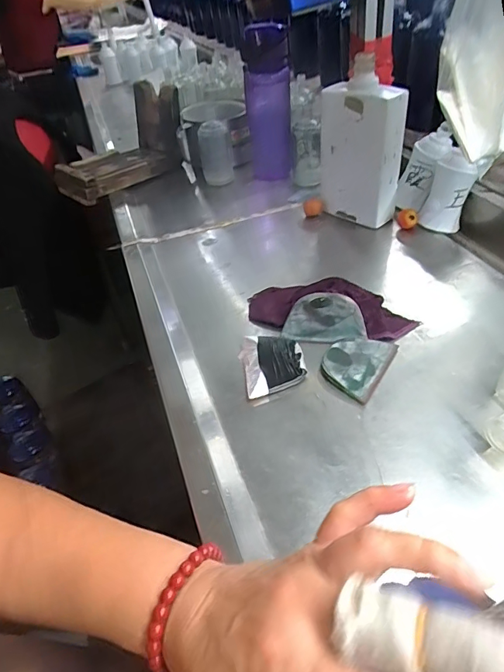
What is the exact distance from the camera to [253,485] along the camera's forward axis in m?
0.350

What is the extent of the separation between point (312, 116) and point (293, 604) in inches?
28.28

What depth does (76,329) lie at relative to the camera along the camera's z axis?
1.458 metres

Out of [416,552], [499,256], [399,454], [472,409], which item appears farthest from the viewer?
[499,256]

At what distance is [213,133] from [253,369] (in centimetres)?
50.4

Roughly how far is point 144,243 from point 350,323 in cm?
35.9

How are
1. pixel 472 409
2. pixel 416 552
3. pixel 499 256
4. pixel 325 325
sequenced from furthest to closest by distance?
pixel 499 256 → pixel 325 325 → pixel 472 409 → pixel 416 552

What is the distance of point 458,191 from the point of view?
0.597 m

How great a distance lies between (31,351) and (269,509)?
1.417 metres

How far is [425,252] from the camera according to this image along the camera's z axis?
61.2 centimetres

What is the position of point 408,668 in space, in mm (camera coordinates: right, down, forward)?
(53, 113, 152)

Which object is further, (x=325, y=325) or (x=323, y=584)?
(x=325, y=325)

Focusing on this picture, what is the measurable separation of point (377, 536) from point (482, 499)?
0.193 metres

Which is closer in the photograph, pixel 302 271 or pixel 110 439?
pixel 302 271

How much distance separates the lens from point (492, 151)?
437mm

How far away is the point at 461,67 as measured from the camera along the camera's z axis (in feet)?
1.330

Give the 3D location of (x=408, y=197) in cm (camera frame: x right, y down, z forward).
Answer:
(23.6, -20.9, 66.8)

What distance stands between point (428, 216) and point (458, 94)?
219 mm

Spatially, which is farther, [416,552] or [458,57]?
[458,57]

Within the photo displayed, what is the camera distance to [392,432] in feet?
1.238

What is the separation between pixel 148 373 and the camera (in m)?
1.271

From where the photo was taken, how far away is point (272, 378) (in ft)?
1.411

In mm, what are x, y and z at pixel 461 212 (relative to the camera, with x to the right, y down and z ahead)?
(295, -174, 627)
